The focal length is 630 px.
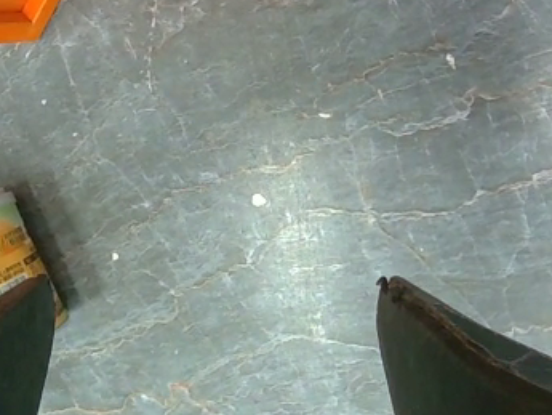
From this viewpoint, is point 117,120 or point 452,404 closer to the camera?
point 452,404

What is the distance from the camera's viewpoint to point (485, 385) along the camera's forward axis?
90 millimetres

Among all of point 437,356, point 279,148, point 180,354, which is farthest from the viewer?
point 180,354

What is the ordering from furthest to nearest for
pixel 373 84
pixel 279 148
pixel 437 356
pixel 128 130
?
pixel 128 130
pixel 279 148
pixel 373 84
pixel 437 356

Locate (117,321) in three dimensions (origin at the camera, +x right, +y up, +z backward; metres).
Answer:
(-0.096, -0.069, -0.370)

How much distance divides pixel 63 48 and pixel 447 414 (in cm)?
29.2

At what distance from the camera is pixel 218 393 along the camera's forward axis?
36.1 cm

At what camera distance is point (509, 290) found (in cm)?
29.2

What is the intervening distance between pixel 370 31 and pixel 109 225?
0.580ft

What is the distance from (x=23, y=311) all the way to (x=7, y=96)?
0.264 meters

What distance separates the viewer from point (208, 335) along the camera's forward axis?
1.153ft

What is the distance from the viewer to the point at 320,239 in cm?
31.4

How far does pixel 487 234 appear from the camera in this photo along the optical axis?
28.9 cm

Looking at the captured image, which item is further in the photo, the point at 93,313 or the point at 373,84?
the point at 93,313

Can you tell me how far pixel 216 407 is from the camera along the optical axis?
0.363 metres

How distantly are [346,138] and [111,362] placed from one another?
0.673 feet

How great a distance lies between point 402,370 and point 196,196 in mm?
214

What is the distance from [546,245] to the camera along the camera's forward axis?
0.926 ft

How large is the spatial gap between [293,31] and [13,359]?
0.215 m

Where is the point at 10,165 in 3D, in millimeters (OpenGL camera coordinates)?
(-160, 25, -363)

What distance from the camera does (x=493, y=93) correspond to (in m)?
0.272

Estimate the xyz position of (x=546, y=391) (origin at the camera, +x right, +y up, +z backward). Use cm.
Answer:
(3.5, -2.4, -8.3)

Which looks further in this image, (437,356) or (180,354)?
(180,354)
